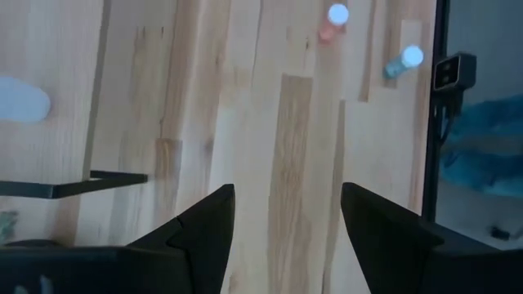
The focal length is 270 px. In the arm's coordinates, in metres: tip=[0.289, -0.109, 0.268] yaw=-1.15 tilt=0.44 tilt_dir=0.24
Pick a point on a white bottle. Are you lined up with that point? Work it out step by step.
White bottle: pixel (24, 100)
Where the gripper would land: (255, 179)
Offset right in the picture ≈ -0.188 m
Offset up in the picture ≈ 0.065 m
Picture right, in the arm's axes = (cos(yaw), sin(yaw)) = (cos(-1.15), sin(-1.15)) = (0.408, -0.913)
Picture up, in the arm's axes = (-sin(yaw), cos(yaw)) = (0.913, 0.408)
Move = offset right × picture right + offset up × picture up = -0.188 × (0.408, -0.913) + 0.065 × (0.913, 0.408) = (-0.017, 0.198) m
Goal = tip + move = (0.289, -0.109) + (-0.017, 0.198) = (0.272, 0.089) m
Length of the move = √((-0.017)² + 0.198²) = 0.199 m
Lined up (within 0.02 m)? 0.199 ≥ 0.02, so no
